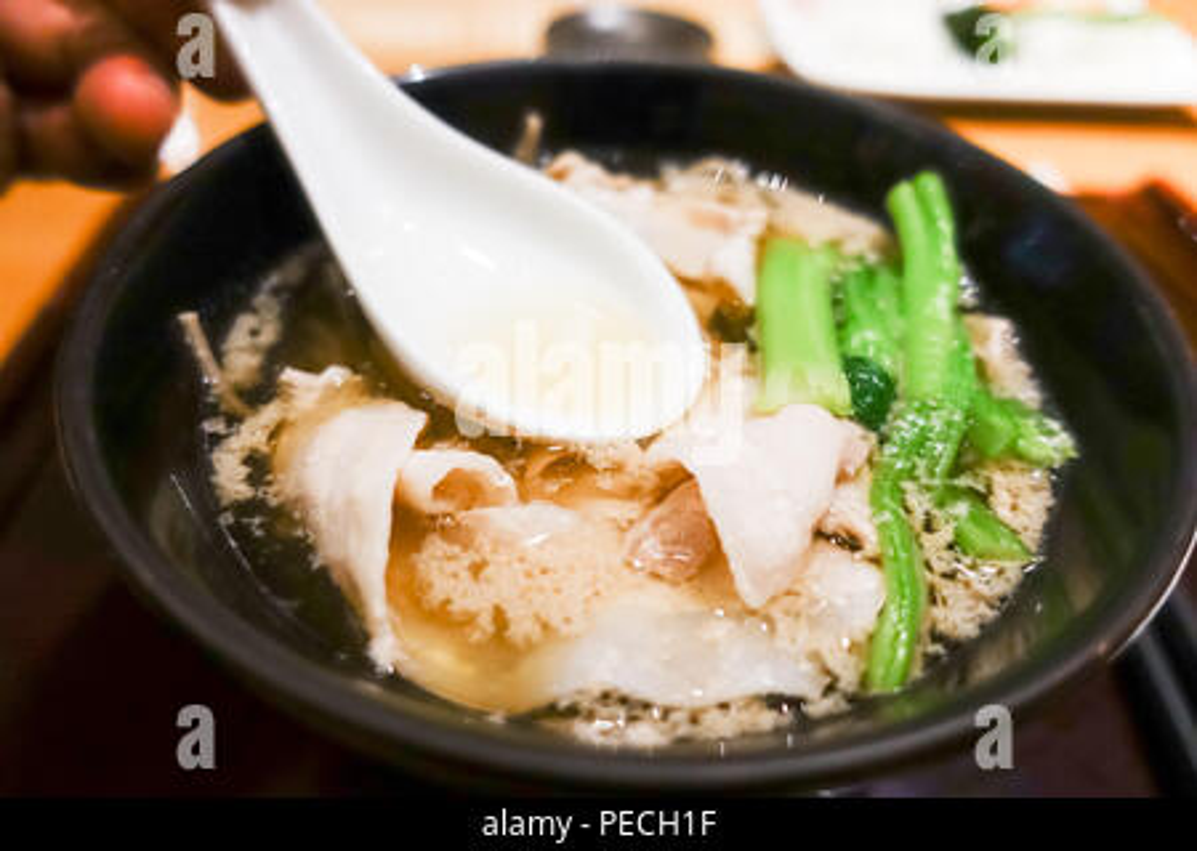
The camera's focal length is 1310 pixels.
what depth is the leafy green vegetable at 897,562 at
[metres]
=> 0.213 metres
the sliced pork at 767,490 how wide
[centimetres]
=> 3.2 centimetres
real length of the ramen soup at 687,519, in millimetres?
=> 143 millimetres
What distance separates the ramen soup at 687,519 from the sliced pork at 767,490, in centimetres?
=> 1.4 centimetres
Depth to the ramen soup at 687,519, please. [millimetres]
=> 217 millimetres
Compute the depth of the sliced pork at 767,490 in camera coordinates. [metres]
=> 0.213 metres
